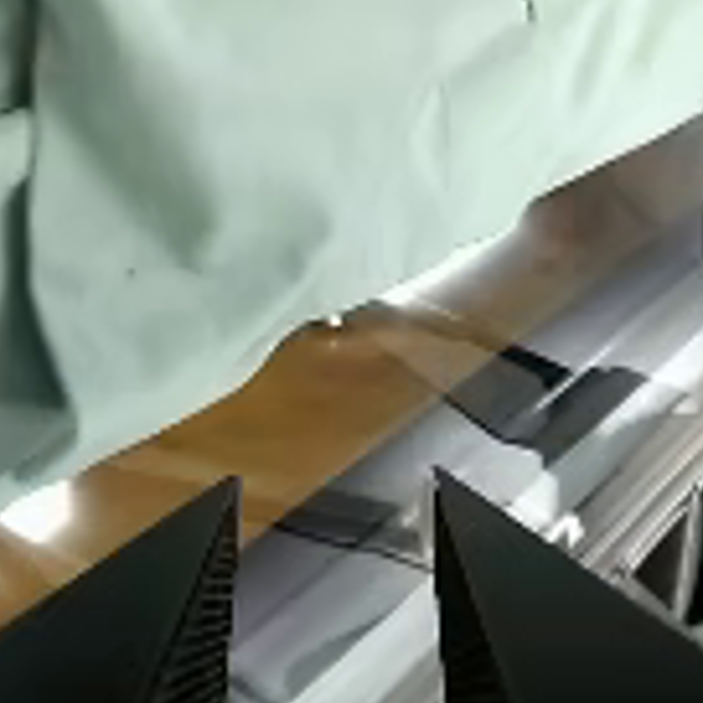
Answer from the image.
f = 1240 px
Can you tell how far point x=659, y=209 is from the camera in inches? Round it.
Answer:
26 inches or so.
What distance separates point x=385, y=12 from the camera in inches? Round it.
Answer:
Approximately 15 inches.
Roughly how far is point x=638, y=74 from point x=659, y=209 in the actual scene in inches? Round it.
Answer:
Somewhere around 4 inches.
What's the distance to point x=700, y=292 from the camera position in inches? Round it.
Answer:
Approximately 29 inches.
